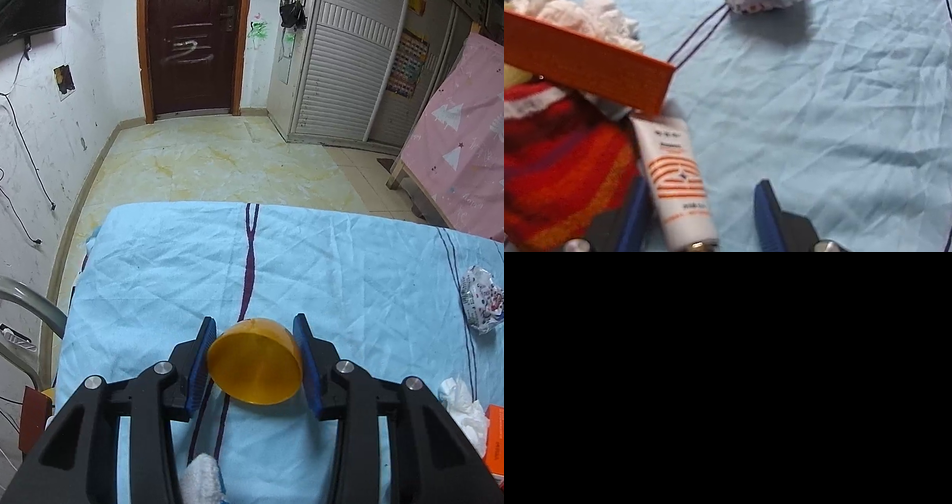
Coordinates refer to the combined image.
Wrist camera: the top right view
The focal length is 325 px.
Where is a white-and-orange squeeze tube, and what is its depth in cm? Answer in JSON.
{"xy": [677, 183], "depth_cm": 11.6}
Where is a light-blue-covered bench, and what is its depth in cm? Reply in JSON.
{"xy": [853, 107], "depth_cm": 15.4}
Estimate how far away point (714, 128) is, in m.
0.15
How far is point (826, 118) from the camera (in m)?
0.15
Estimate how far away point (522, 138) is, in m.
0.11
